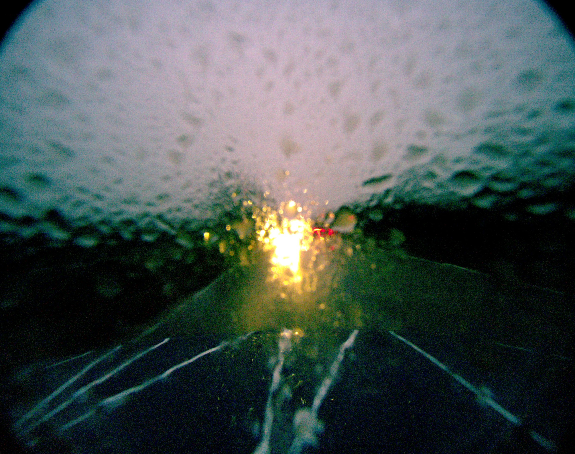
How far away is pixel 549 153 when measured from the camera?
8.65m

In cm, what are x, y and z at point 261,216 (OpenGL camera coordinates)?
(-638, 292, -4777)

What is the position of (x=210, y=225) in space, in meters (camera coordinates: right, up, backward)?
(-8.11, 0.44, -20.96)

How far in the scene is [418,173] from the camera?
2021cm

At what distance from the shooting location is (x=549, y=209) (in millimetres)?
8192

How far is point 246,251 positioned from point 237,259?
439cm

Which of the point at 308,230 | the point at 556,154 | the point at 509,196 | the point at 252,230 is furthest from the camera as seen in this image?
the point at 308,230

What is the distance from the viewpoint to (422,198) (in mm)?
19803

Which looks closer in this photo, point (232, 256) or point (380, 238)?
point (232, 256)

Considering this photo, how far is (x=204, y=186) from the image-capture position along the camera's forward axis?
18327 mm

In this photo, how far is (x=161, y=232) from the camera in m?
29.9

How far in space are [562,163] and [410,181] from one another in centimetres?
1280

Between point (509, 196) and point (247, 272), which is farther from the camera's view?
point (509, 196)

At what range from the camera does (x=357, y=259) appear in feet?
31.9

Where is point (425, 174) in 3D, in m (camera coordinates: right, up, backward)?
(12.49, 4.96, -18.38)

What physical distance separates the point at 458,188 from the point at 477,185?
1086 mm

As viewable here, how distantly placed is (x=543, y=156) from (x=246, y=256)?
1564cm

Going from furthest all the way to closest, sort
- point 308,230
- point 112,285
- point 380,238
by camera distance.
point 308,230, point 380,238, point 112,285

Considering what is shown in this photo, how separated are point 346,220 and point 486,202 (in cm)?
2723

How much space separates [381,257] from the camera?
10145 mm

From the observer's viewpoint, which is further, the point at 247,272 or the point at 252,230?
the point at 252,230

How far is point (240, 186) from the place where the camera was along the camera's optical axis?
2574 centimetres

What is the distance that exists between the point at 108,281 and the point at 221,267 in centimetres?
375
